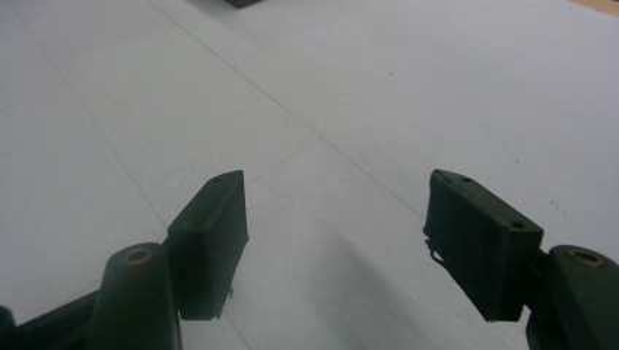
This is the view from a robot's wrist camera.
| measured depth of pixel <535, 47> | 24 centimetres |
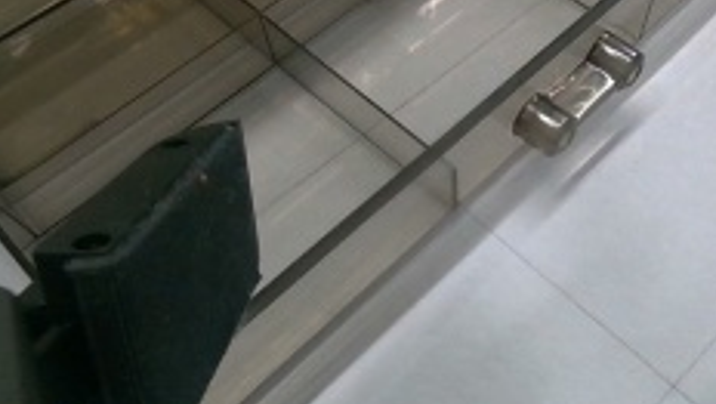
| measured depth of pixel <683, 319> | 13 centimetres |
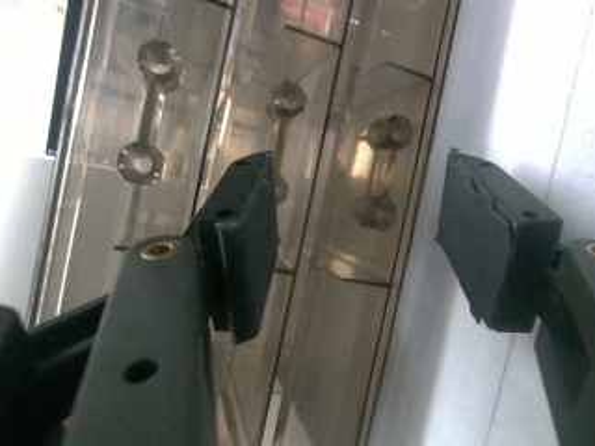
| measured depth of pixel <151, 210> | 11 centimetres |
